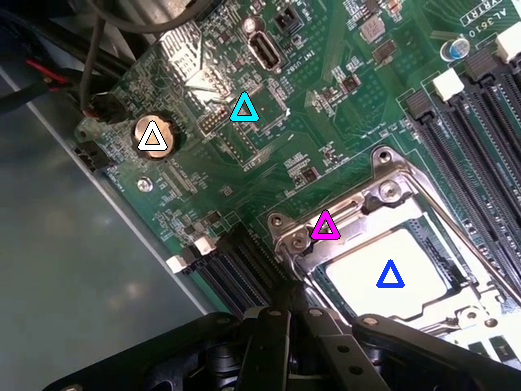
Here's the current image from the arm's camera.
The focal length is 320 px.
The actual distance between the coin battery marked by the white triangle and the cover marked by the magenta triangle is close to 8.9cm.
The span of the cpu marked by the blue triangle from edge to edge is 4.1cm.
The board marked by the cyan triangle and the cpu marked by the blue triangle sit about 9.8cm from each other.
